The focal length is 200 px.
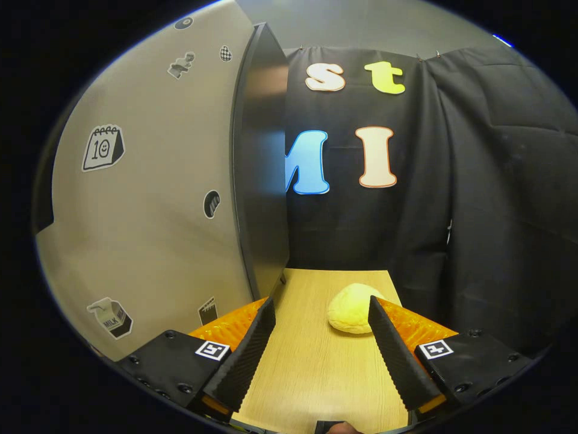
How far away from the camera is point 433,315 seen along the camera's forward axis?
617mm

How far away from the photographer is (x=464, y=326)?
397 mm

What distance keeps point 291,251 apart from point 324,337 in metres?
0.49

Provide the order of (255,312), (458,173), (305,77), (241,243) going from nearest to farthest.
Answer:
1. (255,312)
2. (241,243)
3. (458,173)
4. (305,77)

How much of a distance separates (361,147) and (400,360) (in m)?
0.82

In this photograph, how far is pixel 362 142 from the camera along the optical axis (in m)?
0.72

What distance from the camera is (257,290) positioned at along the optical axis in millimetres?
370

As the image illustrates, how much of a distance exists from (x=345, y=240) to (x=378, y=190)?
0.28m

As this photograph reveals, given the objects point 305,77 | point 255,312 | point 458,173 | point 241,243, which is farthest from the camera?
point 305,77

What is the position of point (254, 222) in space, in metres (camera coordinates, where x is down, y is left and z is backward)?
(0.013, 0.069, -0.378)

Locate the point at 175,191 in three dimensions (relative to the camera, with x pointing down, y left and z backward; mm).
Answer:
(-34, 138, -203)

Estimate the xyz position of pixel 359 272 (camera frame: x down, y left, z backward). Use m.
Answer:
(0.256, -0.282, -0.715)

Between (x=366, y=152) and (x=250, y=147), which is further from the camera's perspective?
(x=366, y=152)

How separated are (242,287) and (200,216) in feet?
0.60

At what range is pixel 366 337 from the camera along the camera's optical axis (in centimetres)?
35.9

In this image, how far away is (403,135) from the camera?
677 mm

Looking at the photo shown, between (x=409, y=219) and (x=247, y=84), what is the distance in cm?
81.0

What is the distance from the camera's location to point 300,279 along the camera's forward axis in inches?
27.74

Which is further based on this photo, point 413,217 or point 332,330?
point 413,217

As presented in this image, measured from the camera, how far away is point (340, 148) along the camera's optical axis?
0.74m

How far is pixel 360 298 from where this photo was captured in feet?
1.29

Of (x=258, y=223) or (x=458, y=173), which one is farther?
(x=458, y=173)

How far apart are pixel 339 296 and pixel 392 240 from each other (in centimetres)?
48.0
